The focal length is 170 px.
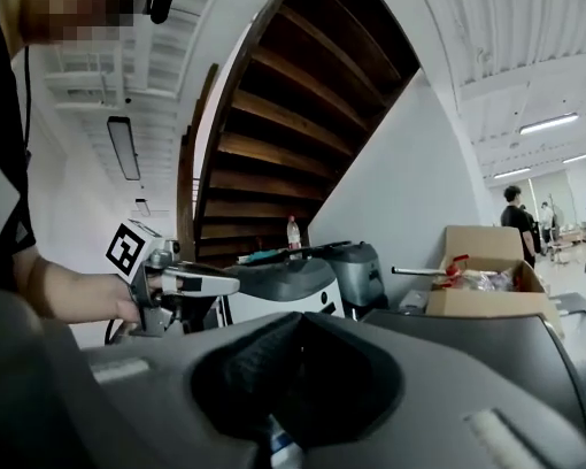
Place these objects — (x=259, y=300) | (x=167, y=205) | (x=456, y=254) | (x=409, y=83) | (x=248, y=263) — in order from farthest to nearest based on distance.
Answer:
(x=167, y=205), (x=409, y=83), (x=456, y=254), (x=248, y=263), (x=259, y=300)

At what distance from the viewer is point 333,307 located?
0.736 meters

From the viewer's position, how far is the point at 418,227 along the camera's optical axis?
1245 millimetres

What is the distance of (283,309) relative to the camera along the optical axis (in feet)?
1.859

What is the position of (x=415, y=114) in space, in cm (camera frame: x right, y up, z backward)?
(107.5, 106.0, -113.0)

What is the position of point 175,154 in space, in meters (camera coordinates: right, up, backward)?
(-1.674, 1.106, -2.061)

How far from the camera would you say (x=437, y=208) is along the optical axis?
44.35 inches

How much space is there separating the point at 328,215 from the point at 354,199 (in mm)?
366

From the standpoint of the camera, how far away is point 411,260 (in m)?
1.297

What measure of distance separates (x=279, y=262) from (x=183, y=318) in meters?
0.511

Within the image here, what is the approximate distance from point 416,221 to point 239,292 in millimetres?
1422

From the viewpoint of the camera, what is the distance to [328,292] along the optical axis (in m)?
0.730

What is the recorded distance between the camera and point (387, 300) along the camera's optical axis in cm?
132.2

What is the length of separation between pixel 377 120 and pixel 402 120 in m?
0.234

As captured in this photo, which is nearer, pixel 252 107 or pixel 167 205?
pixel 252 107

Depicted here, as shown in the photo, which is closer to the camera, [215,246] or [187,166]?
[187,166]

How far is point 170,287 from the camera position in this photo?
7.97 inches

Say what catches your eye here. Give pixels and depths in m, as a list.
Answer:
- wooden staircase (291, 106): 1.058 m
